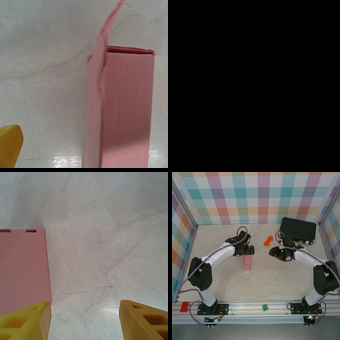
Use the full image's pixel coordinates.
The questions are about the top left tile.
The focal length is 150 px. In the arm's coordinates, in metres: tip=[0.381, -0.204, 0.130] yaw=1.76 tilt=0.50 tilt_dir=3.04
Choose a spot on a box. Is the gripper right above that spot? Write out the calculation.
Box: pixel (126, 106)
Where the gripper would land: (98, 133)
Gap right in the image ≈ 0.017 m
Gap up in the image ≈ 0.016 m
Image right, in the arm's axes = (cos(yaw), sin(yaw)) = (cos(1.76), sin(1.76)) = (-0.188, 0.982)
Image up, in the arm's axes = (-sin(yaw), cos(yaw)) = (-0.982, -0.188)
Move = gap right × image right + gap up × image up = 0.017 × (-0.188, 0.982) + 0.016 × (-0.982, -0.188) = (-0.019, 0.014) m
Target = tip + move = (0.381, -0.204) + (-0.019, 0.014) = (0.362, -0.190) m
Length of the move = √((-0.019)² + 0.014²) = 0.024 m
Lined up (within 0.02 m)? 0.024 ≥ 0.02, so no
